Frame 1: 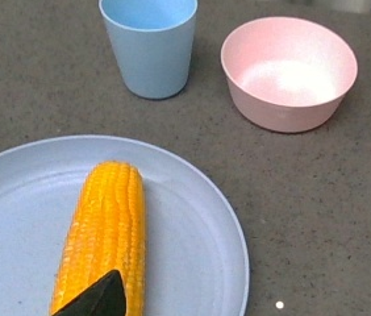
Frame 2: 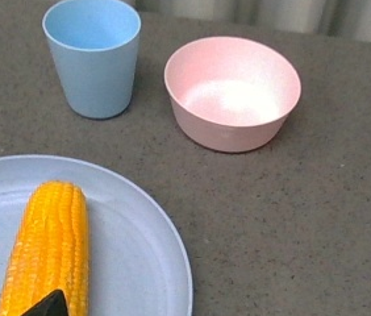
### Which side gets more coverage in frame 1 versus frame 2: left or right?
left

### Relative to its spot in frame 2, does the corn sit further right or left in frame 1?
right

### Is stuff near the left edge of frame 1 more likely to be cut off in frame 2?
yes

